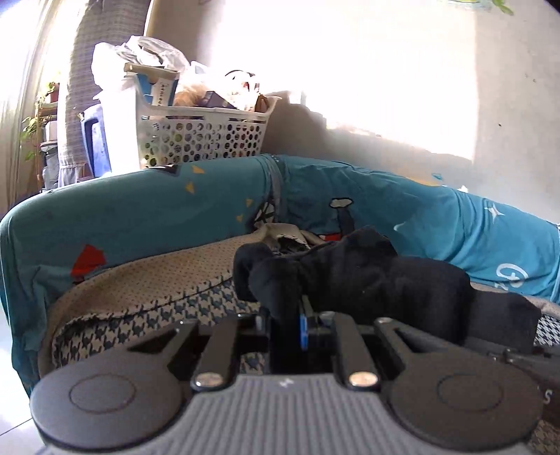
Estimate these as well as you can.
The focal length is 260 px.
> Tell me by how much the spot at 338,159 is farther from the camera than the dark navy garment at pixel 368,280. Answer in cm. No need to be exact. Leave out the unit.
44
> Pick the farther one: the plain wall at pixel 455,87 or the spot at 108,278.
plain wall at pixel 455,87
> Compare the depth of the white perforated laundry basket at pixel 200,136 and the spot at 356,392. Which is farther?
white perforated laundry basket at pixel 200,136
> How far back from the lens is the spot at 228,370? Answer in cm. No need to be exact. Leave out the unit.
6
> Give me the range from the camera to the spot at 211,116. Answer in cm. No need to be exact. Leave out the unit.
47
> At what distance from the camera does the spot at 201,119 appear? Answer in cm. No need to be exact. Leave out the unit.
46
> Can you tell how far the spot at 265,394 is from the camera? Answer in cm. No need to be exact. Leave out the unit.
6
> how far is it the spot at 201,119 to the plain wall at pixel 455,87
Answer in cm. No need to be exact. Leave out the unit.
56
